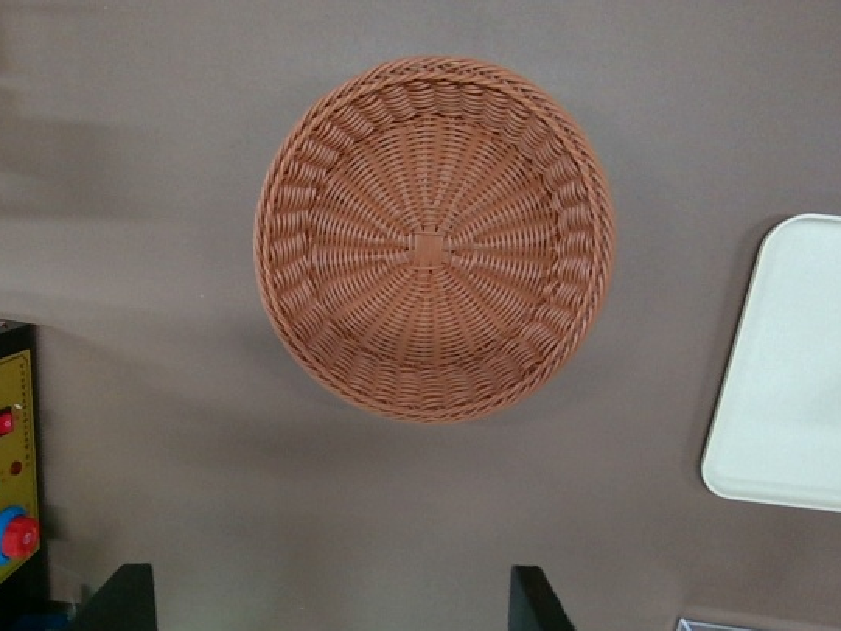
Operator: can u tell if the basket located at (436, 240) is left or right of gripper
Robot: Right
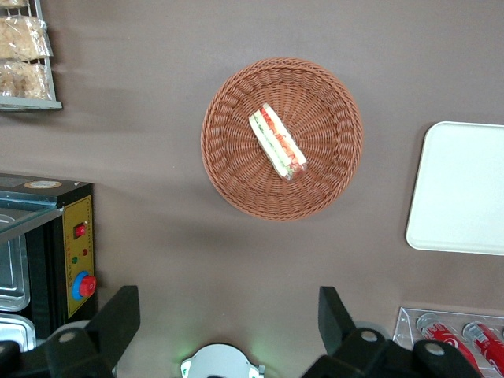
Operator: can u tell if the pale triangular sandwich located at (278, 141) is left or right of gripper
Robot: Right
